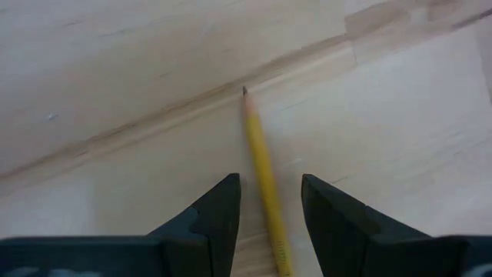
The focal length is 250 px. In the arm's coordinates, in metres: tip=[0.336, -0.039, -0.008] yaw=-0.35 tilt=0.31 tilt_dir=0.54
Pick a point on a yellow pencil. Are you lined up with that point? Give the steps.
Yellow pencil: pixel (262, 173)
Spot straight below the gripper: (271, 184)
Gap right in the image ≈ -0.007 m
Gap up in the image ≈ 0.008 m
Image right, in the arm's axes = (cos(yaw), sin(yaw)) = (cos(-0.35), sin(-0.35)) = (0.939, -0.343)
Image up, in the arm's axes = (-sin(yaw), cos(yaw)) = (0.343, 0.939)
Move = gap right * image right + gap up * image up = -0.007 * (0.939, -0.343) + 0.008 * (0.343, 0.939) = (-0.004, 0.010) m
Target = tip + move = (0.336, -0.039) + (-0.004, 0.010) = (0.332, -0.029) m
Distance to move = sqrt((-0.004)^2 + 0.010^2) = 0.011 m
Lined up (within 0.02 m)? 0.011 < 0.02, so yes
